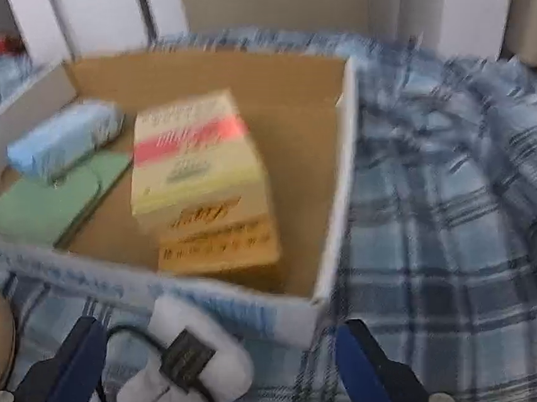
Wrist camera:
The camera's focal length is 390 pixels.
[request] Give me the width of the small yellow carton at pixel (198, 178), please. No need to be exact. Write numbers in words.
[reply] fifty-six millimetres
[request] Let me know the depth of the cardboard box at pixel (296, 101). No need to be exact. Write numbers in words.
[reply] two hundred sixty-two millimetres
